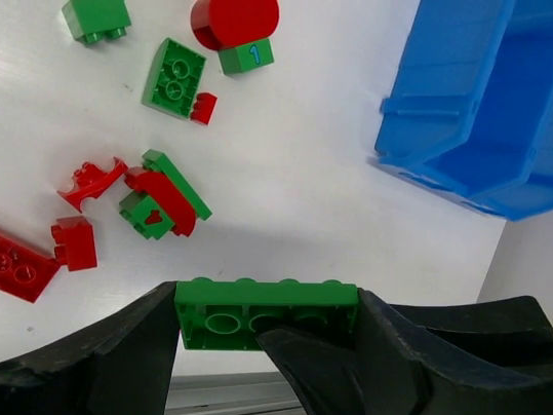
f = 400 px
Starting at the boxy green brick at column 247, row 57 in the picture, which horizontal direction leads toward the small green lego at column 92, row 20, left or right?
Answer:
left
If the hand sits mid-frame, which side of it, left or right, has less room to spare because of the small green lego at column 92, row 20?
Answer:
left
